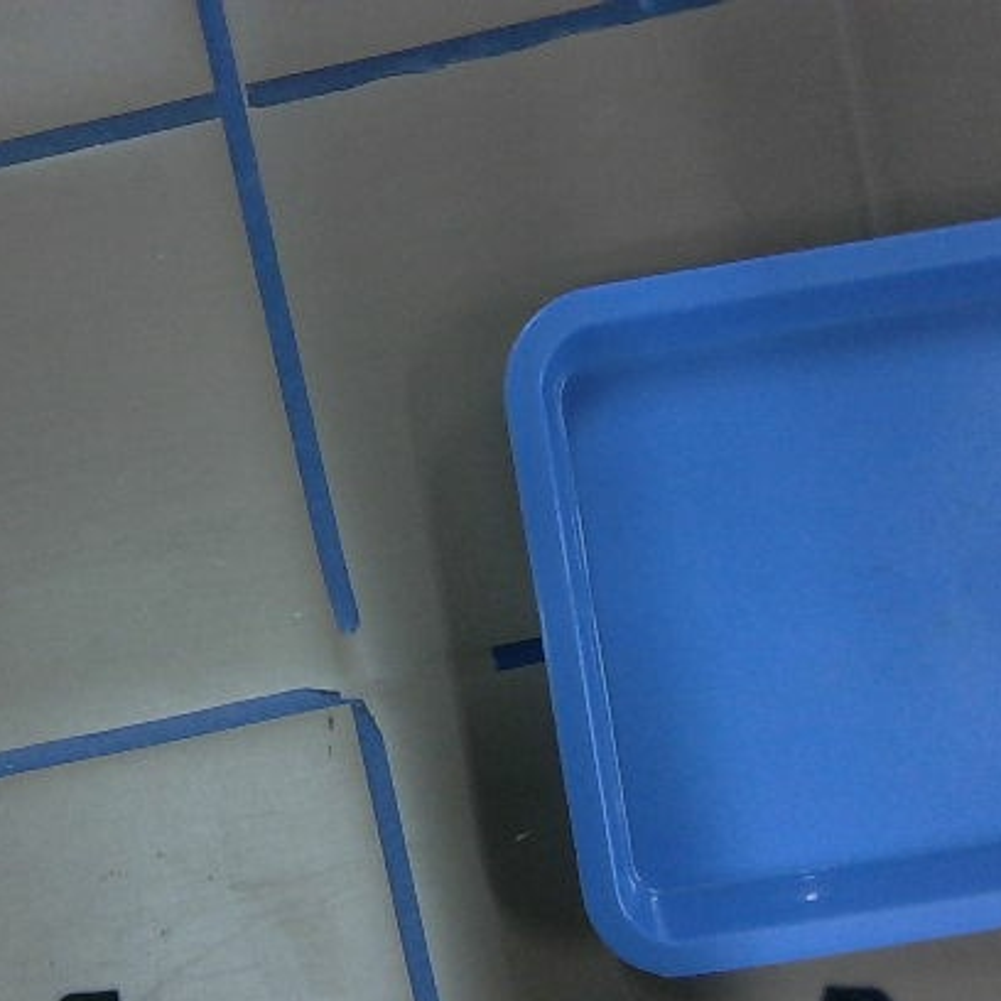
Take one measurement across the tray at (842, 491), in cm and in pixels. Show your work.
Real size ~ 26.4 cm
Edges: (828, 248), (935, 934)
Apparent size = sqrt((935 - 828)**2 + (934 - 248)**2) = 694 px
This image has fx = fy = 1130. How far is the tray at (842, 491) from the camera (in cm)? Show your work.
Distance = focal length * real size / apparent size = 1130 * 26.4 / 694 = 43.0 cm
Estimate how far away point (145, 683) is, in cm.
47.0
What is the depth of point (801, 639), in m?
0.46
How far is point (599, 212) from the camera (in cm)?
45.4
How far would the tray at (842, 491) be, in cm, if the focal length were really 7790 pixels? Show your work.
Distance = focal length * real size / apparent size = 7790 * 26.4 / 694 = 296.3 cm
